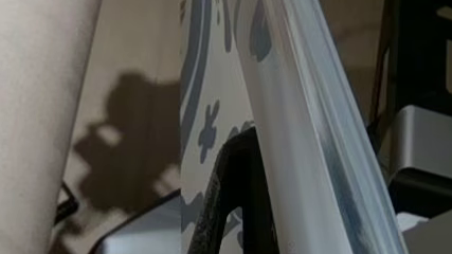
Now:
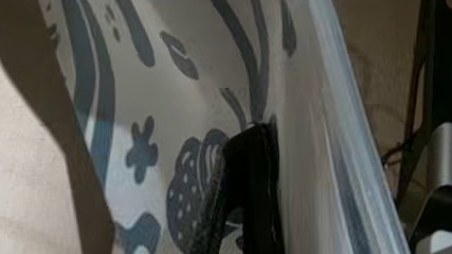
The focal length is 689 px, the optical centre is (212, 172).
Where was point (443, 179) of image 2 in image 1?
[405, 161]
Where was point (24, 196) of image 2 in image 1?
out of view
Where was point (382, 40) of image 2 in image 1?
[358, 25]
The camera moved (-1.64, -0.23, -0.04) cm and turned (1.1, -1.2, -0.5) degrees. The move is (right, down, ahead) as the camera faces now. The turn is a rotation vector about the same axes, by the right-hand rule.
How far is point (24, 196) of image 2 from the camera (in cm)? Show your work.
In image 1: out of view, so can't triangulate
Estimated depth ≈ 20.4 cm
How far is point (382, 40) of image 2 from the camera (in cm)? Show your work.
In image 1: (358, 25)
Lens distortion: small
Without the rotation = (358, 25) rotated by (-1.1, 1.2, 0.5) degrees = (374, 39)
Shift in x = 374 − 382 = -8 px, too small to triangulate
Estimated depth ≈ 133.0 cm
